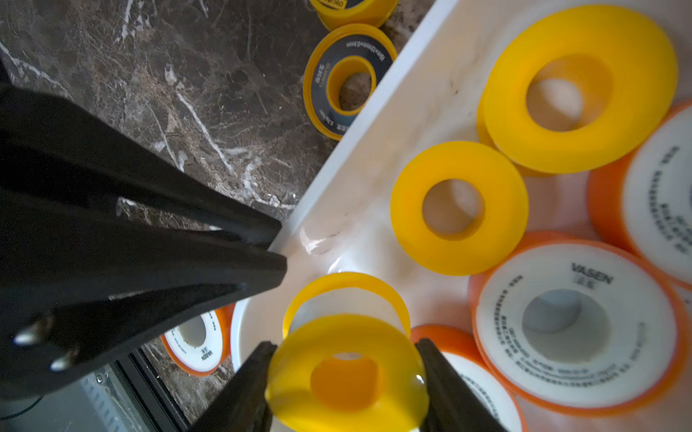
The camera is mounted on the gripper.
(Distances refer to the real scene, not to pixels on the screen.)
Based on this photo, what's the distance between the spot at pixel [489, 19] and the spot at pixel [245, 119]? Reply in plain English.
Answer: The actual distance between the spot at pixel [489, 19] and the spot at pixel [245, 119] is close to 15.6 cm.
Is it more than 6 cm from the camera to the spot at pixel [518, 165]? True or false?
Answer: true
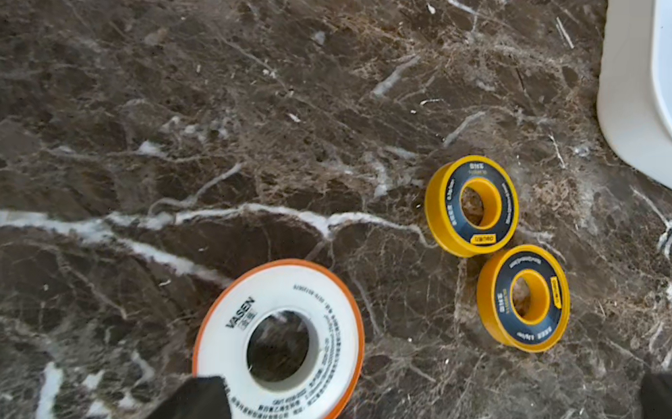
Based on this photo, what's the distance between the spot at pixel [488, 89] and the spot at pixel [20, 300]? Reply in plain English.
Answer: The actual distance between the spot at pixel [488, 89] and the spot at pixel [20, 300] is close to 26.1 cm.
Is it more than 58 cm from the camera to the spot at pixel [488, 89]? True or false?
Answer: false
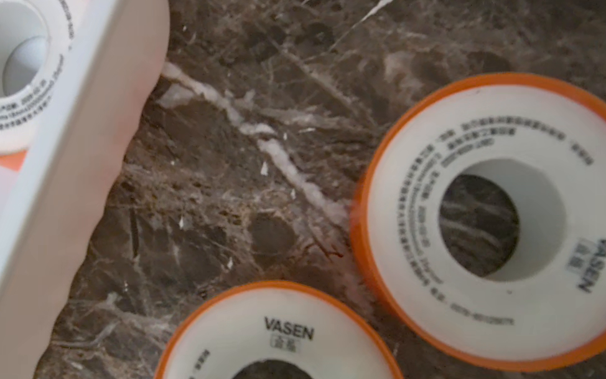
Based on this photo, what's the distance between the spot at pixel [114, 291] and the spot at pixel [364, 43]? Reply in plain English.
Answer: The actual distance between the spot at pixel [114, 291] and the spot at pixel [364, 43] is close to 11.9 cm.
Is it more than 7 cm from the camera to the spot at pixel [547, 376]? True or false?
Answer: true
